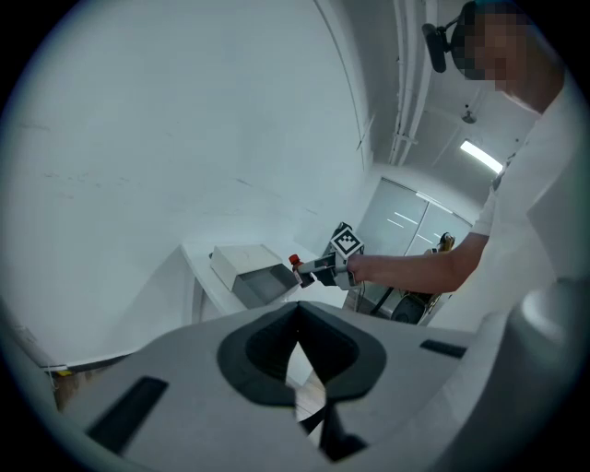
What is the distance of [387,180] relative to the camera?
241.6cm

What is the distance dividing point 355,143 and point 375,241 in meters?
1.96

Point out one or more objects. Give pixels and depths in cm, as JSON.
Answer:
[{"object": "box", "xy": [241, 267], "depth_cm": 40.5}, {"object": "bottle", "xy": [297, 265], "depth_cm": 40.4}]

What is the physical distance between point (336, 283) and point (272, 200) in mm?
581

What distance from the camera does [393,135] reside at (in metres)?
1.54

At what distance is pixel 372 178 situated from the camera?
2516mm

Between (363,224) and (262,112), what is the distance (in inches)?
106.80

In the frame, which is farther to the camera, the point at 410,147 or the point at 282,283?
the point at 410,147

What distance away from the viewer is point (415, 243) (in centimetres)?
222.6

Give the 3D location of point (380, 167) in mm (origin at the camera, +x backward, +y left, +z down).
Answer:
(-2426, -1706, -1392)

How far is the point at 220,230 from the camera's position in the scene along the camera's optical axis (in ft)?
1.92

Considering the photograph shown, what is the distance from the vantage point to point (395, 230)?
2.40 meters

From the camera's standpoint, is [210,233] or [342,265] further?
[210,233]

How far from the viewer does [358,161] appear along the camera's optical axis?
1654mm

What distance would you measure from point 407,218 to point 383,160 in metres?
1.26

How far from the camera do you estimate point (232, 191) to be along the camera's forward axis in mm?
540

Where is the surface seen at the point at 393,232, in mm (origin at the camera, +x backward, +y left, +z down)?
(-2429, -1906, -53)

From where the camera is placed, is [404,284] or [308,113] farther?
[308,113]
